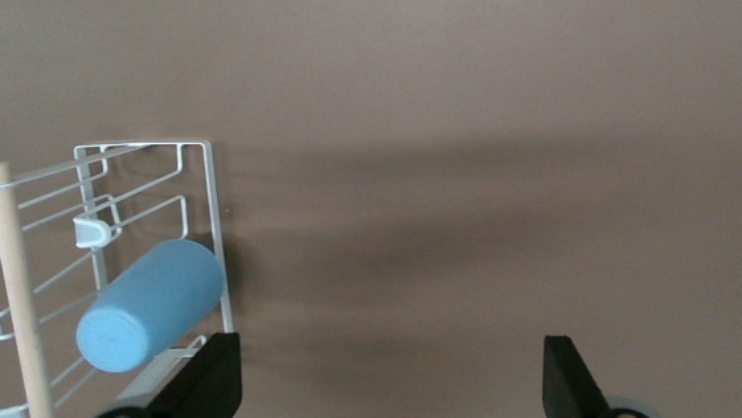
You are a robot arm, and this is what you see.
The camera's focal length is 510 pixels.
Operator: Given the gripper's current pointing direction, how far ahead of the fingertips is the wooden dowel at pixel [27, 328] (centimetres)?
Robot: 18.8
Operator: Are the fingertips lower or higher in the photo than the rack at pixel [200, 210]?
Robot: lower
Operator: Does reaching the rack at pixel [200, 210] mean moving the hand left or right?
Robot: left
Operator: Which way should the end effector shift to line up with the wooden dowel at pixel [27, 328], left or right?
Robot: left
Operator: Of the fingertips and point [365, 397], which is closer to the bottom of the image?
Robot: point [365, 397]
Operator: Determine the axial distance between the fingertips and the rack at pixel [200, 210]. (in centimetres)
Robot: 34.6
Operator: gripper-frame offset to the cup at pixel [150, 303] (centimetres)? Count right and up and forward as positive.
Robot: [-20.9, -8.0, 23.1]
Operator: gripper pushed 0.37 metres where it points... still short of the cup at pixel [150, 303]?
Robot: no
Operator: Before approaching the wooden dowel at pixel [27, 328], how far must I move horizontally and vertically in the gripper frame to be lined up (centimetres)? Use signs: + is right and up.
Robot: [-27.3, -8.1]
